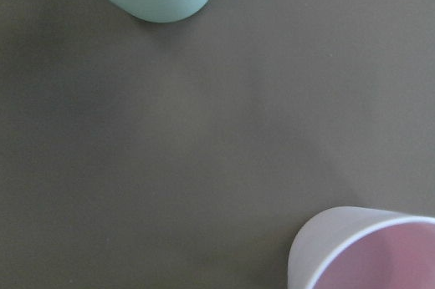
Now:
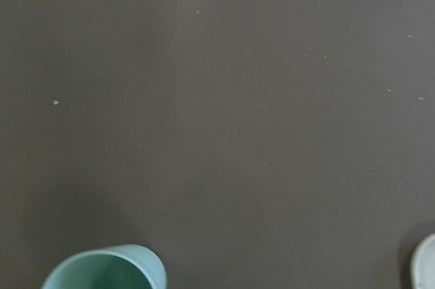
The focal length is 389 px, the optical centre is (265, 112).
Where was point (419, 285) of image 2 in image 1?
out of view
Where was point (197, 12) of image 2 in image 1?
out of view
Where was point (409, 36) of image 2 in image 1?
out of view
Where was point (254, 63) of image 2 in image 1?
out of view
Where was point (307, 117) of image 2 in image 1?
out of view
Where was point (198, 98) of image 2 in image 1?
out of view
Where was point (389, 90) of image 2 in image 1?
out of view
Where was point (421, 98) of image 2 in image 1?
out of view
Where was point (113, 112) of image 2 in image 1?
out of view
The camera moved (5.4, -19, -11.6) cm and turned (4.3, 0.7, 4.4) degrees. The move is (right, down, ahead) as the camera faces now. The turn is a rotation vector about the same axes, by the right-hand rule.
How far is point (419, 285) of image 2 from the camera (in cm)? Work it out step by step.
Match in image 1: out of view, so can't triangulate
Estimated depth ~ 33.8 cm
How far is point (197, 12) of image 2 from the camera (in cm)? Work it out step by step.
Match in image 1: out of view, so can't triangulate
Estimated depth ~ 36.4 cm
